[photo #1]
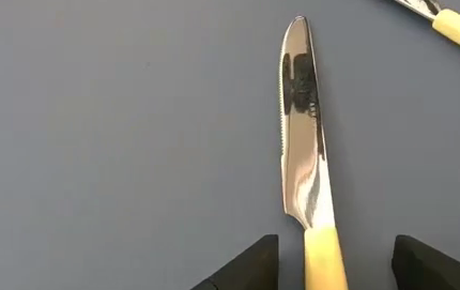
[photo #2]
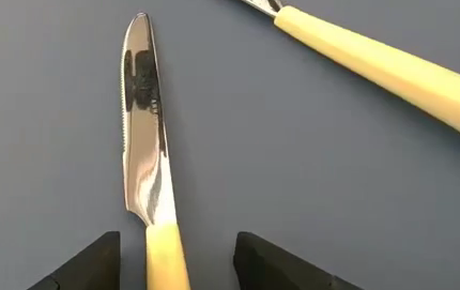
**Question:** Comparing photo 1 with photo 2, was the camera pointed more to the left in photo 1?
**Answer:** yes

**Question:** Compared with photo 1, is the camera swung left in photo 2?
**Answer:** no

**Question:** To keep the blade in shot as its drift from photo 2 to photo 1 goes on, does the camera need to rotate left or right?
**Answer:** right

